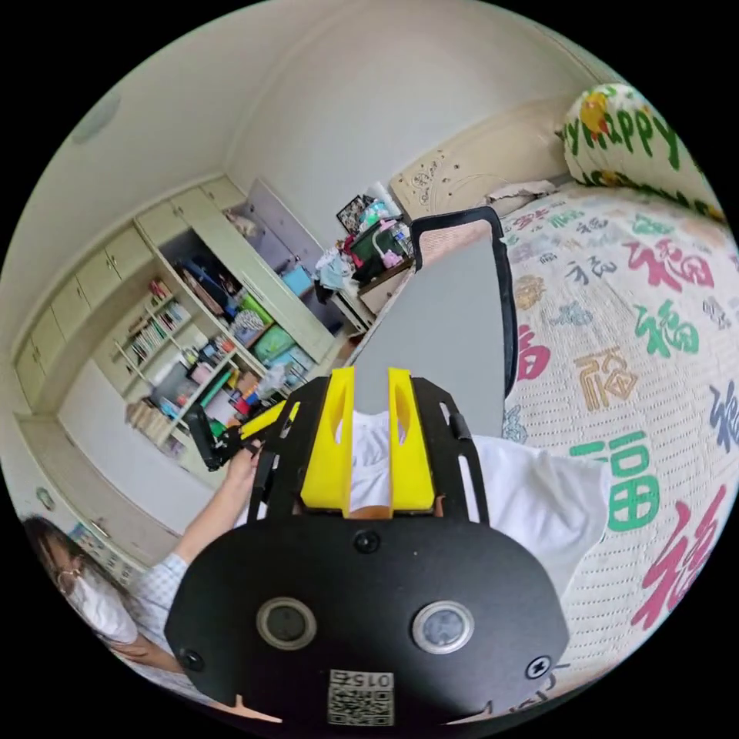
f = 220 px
> I'm wondering how far the spot at [359, 245] is from the spot at [530, 493]. Report lengths in m. Tell me briefly.
Roughly 1.99 m.
> Need to know if the spot at [209, 314] is further from the camera than the spot at [299, 339]. Yes or no?
no
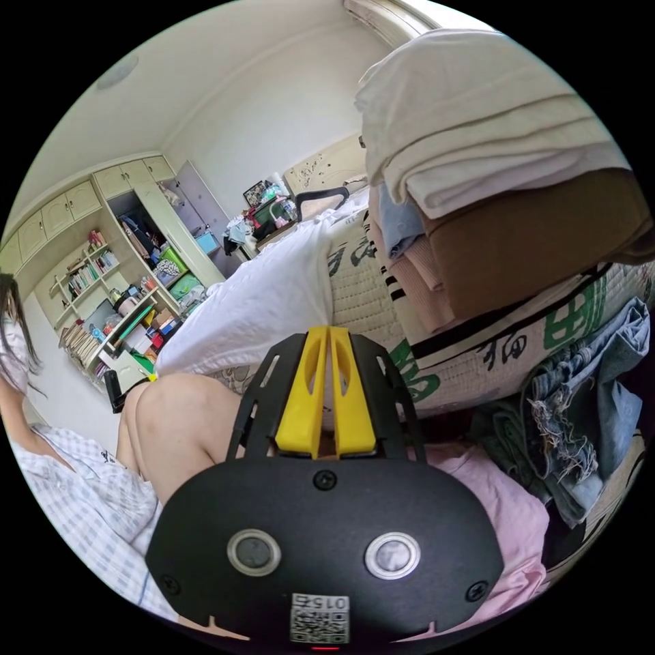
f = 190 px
> I'm wondering how far the spot at [473, 303] is from the spot at [251, 217]. Report lengths in m. Tell me briefly.
Roughly 2.74 m.
> Need to know if the spot at [251, 217] is further from the camera than the spot at [412, 329]. Yes or no?
yes
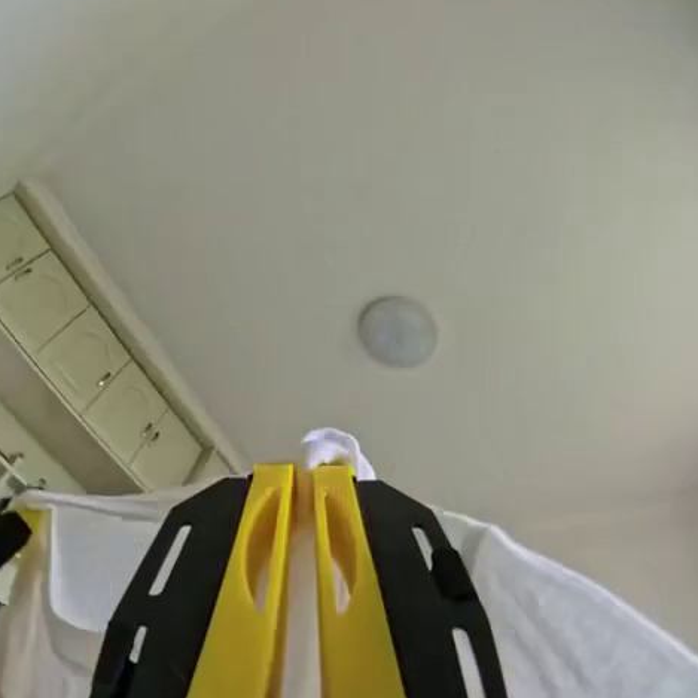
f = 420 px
> I'm wondering how far the spot at [454, 435] is from the spot at [31, 189]. Report lengths in m. Tell me briefly.
Roughly 3.10 m.
> Need to know if the spot at [317, 127] is further from the camera than the spot at [148, 204]. Yes or no?
no
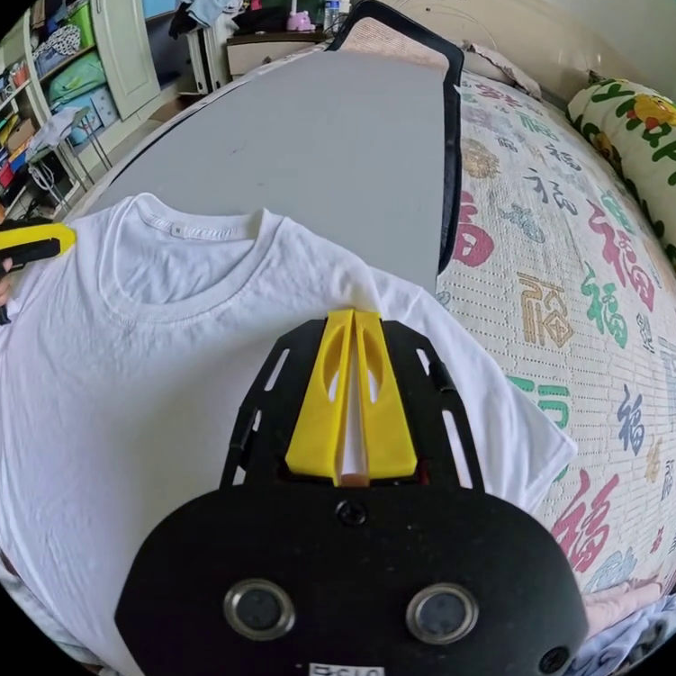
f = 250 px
> I'm wondering how far the spot at [197, 389] is from the spot at [130, 265]. Report lengths in m. Tell me briefly.
Roughly 0.17 m.
> Need to know if the spot at [304, 144] is further from the camera than the spot at [561, 332]. Yes or no?
yes
